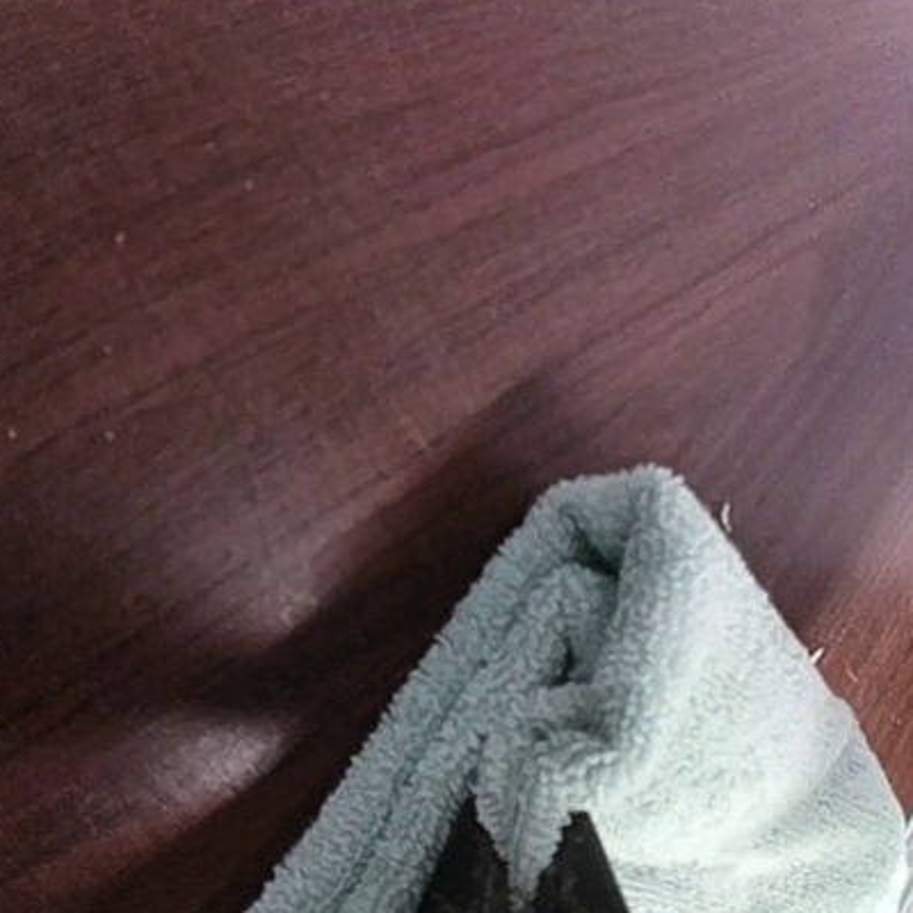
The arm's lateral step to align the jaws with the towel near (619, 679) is 1.2cm right.
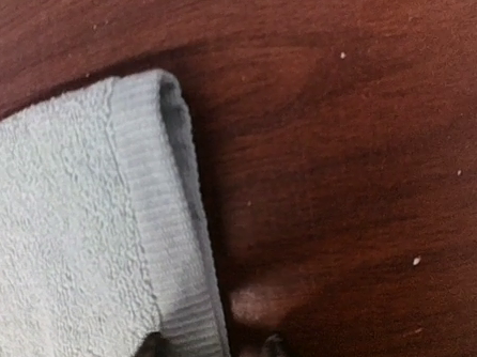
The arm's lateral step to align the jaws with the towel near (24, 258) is 7.1cm left.
